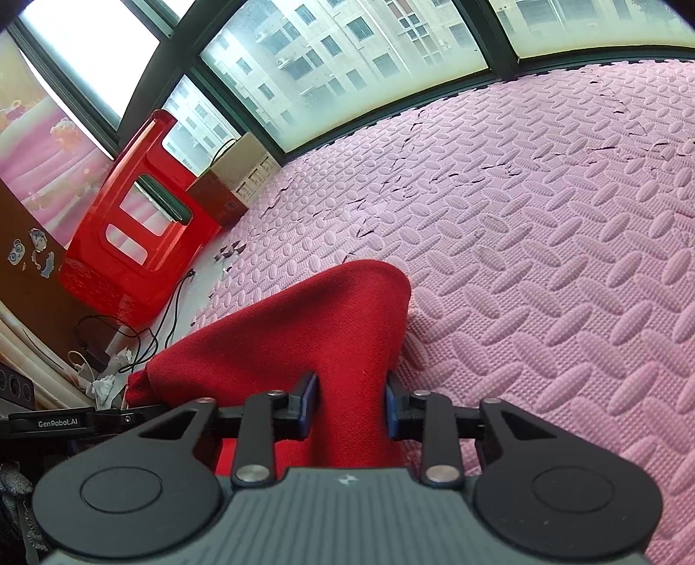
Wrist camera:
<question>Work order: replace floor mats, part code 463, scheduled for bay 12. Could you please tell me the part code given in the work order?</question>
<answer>463</answer>
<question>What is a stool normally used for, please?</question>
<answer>Sitting on</answer>
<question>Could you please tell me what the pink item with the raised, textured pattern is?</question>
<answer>A foam-like mat</answer>
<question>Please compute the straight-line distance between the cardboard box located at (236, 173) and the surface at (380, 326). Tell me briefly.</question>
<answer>It comes to 0.670 meters.</answer>
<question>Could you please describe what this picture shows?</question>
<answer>A black gripper holds a piece of red fabric over a pink textured mat, with a red plastic stool, a cardboard box and large windows in the background.</answer>
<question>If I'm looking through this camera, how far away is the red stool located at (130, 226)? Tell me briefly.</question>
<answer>About 0.890 meters from the camera.</answer>
